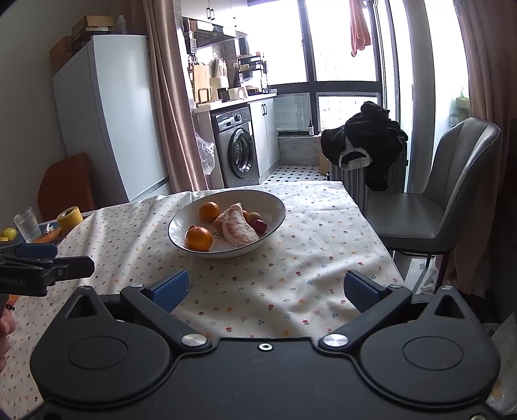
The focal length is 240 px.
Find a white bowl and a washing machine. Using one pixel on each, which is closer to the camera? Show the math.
White bowl: pixel (270, 206), depth ≈ 44.1 cm
Washing machine: pixel (232, 126), depth ≈ 182.8 cm
Depths: 44.1 < 182.8
Closer to the camera: white bowl
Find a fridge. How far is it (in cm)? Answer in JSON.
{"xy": [103, 89], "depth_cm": 79.1}
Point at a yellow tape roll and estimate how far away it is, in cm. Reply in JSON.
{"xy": [70, 217], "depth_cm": 50.3}
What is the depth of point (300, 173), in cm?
266.7
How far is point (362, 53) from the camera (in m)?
2.04
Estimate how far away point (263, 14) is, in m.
2.16
